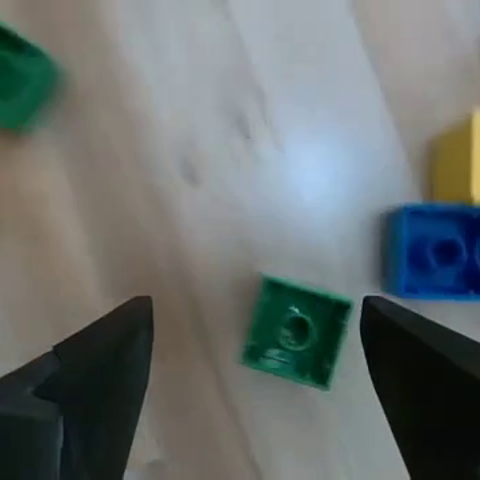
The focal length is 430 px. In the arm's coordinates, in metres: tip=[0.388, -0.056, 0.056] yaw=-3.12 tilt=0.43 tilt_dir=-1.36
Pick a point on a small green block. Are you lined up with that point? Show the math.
Small green block: at (296, 331)
Spot straight below the gripper: (256, 303)
Offset right in the picture ≈ 0.013 m
Offset up in the picture ≈ -0.009 m
Picture right, in the arm's axes = (cos(yaw), sin(yaw)) = (cos(-3.12), sin(-3.12)) = (-1.000, -0.022)
Picture up, in the arm's axes = (-sin(yaw), cos(yaw)) = (0.022, -1.000)
Move = offset right × picture right + offset up × picture up = 0.013 × (-1.000, -0.022) + (-0.009) × (0.022, -1.000) = (-0.013, 0.009) m
Target = tip + move = (0.388, -0.056) + (-0.013, 0.009) = (0.375, -0.047) m
Distance to move = √((-0.013)² + 0.009²) = 0.016 m
Lined up (within 0.02 m)? 0.016 < 0.02, so yes
